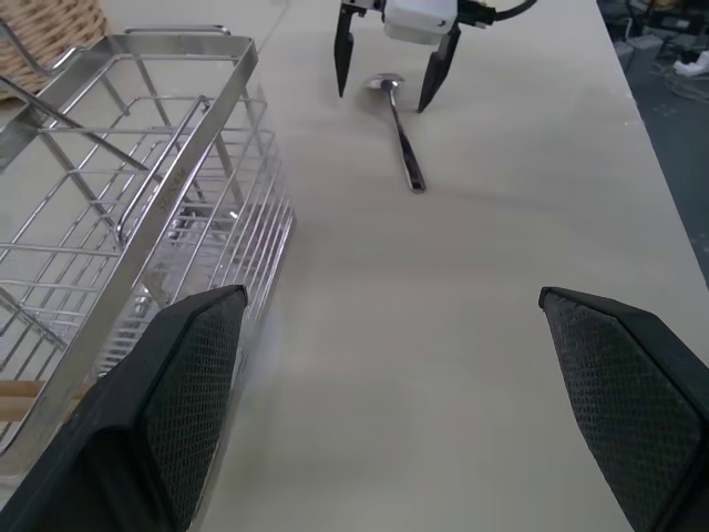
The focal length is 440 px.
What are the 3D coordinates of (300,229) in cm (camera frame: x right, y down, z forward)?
(-3.8, -2.7, 31.9)

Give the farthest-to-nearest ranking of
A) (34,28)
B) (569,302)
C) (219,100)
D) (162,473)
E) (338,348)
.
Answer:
(34,28) → (338,348) → (219,100) → (569,302) → (162,473)

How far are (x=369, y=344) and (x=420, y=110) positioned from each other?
222 mm

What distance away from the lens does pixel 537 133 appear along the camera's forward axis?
363mm

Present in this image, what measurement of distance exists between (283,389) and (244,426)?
2.8cm

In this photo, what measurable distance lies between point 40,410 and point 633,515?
0.426 ft

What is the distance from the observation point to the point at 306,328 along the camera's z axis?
0.891 feet

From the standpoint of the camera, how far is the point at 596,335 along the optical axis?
8.0 cm

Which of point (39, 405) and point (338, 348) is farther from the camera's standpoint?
point (338, 348)

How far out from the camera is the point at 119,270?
13.7cm

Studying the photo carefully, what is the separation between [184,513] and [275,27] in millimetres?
557

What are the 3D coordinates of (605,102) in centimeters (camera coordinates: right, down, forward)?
(22.6, -14.8, 38.8)

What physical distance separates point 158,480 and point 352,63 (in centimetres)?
44.8

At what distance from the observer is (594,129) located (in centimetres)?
36.5

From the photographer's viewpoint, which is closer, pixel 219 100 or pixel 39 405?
pixel 39 405

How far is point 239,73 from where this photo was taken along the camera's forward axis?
202mm

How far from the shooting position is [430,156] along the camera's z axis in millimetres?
352

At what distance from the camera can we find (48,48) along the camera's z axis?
0.447m

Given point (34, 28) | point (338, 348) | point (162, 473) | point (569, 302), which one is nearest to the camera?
point (162, 473)

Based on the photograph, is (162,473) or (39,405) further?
(39,405)

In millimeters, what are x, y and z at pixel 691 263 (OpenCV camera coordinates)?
(218, -3, 278)

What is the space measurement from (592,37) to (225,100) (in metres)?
0.445

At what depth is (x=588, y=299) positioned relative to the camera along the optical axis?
0.087 metres
